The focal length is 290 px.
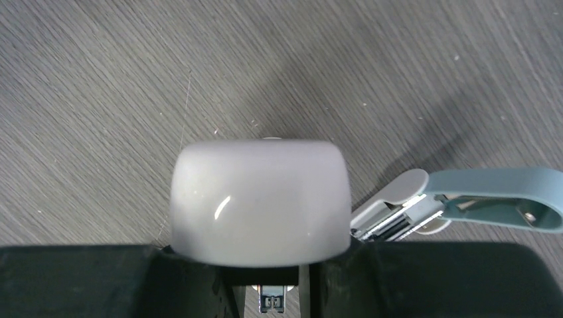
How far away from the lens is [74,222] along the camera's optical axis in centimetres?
18.6

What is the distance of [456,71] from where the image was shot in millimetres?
153

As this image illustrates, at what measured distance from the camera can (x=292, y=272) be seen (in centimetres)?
8.6

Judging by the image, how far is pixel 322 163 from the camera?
78 mm

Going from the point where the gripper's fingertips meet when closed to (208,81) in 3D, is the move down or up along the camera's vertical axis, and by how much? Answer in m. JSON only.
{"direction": "up", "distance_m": 0.063}

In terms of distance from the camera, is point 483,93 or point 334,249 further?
point 483,93

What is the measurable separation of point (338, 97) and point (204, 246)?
0.115 m

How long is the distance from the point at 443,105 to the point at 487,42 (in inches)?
1.45

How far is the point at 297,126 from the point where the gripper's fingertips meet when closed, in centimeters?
4.4

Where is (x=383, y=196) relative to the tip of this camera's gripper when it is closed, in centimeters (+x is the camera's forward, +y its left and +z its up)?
(1.7, -6.4, -0.2)

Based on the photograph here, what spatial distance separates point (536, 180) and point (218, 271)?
0.117m

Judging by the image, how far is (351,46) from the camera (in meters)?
0.151

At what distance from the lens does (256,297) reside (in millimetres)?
198

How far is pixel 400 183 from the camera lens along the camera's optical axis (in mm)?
164

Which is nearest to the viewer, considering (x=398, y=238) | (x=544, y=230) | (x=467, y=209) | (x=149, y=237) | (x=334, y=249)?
(x=334, y=249)

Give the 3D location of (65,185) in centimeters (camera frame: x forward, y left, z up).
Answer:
(17.9, 13.4, -1.5)

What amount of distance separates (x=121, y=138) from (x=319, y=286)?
0.153m

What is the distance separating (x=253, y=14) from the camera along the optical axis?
0.148 metres

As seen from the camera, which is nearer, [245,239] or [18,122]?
[245,239]

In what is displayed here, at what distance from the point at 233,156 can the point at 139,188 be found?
0.126 metres

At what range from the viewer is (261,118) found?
163 mm

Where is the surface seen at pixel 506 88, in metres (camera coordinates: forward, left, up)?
(0.155, -0.125, 0.040)

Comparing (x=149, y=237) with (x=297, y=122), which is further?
(x=149, y=237)

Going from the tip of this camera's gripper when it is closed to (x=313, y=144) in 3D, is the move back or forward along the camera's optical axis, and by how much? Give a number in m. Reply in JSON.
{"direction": "back", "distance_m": 0.066}

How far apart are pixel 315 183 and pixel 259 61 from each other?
10.1cm

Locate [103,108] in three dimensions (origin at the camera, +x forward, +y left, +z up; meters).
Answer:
(0.164, 0.100, 0.031)

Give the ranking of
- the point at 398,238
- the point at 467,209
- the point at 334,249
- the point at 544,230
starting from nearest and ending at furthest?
the point at 334,249 → the point at 544,230 → the point at 467,209 → the point at 398,238
